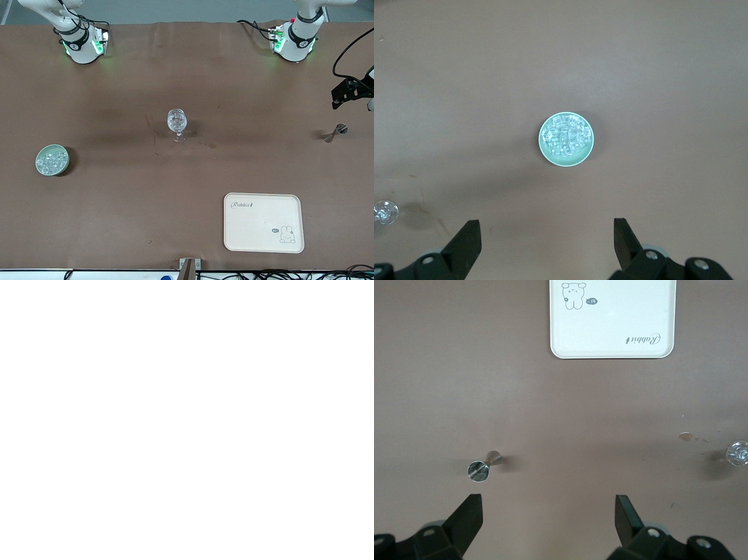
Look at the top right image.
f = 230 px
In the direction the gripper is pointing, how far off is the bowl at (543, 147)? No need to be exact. 39 centimeters.
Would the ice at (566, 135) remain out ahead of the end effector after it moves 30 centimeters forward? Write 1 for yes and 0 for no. 1
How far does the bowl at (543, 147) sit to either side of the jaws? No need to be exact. Left 3 centimeters.
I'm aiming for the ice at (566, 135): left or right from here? Right.
